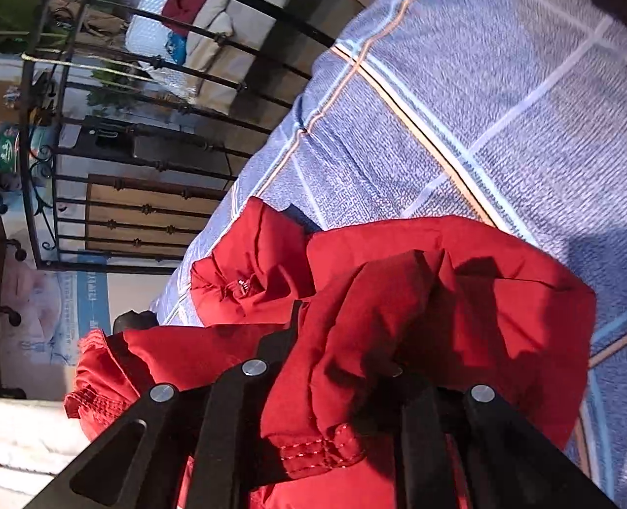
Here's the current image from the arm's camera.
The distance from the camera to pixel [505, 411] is 6 centimetres.
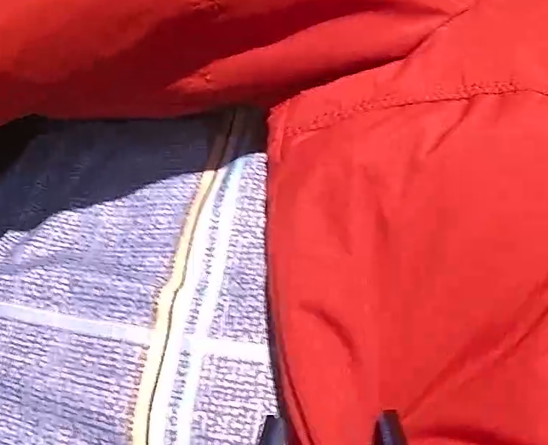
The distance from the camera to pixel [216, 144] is 21 centimetres.
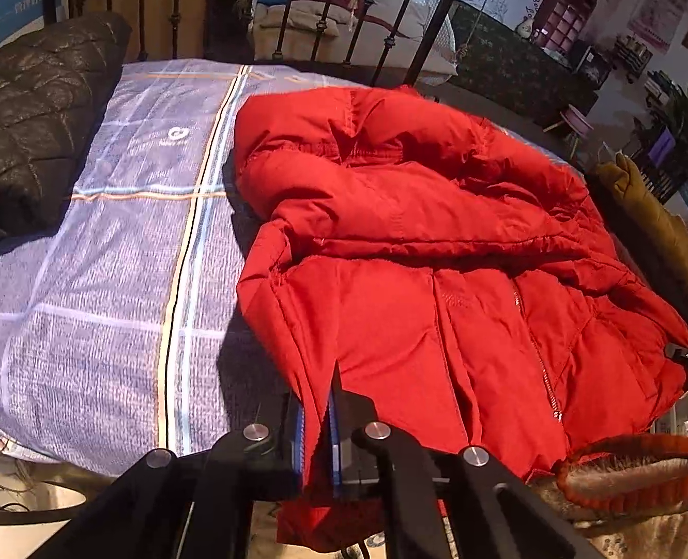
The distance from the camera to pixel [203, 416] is 17 centimetres.
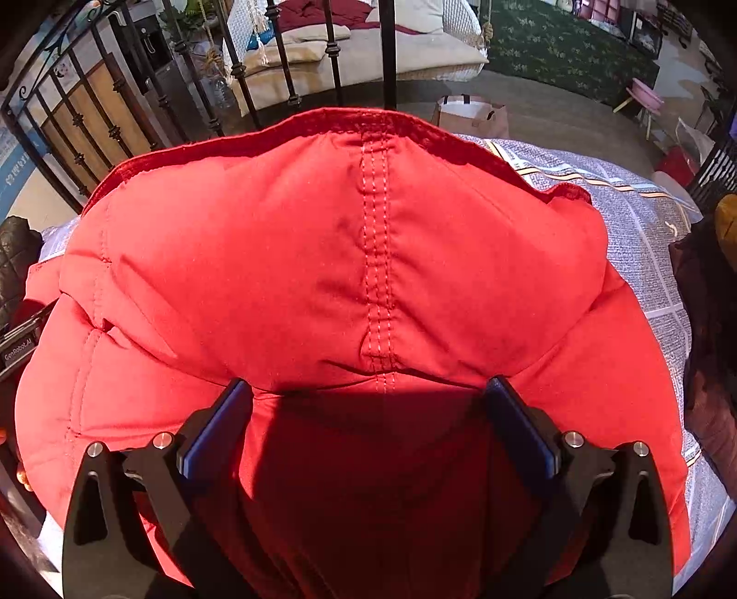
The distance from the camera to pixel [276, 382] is 11 centimetres.
